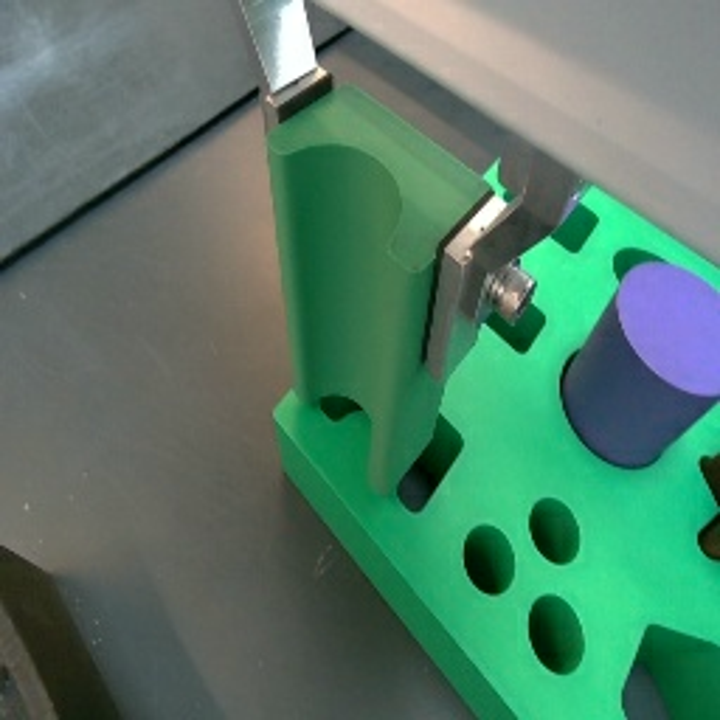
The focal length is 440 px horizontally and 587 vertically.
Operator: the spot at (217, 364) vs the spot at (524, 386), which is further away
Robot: the spot at (217, 364)
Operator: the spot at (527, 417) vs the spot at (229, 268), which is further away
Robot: the spot at (229, 268)
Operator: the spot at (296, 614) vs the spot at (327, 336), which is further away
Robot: the spot at (296, 614)
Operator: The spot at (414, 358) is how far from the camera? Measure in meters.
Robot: 0.134 m
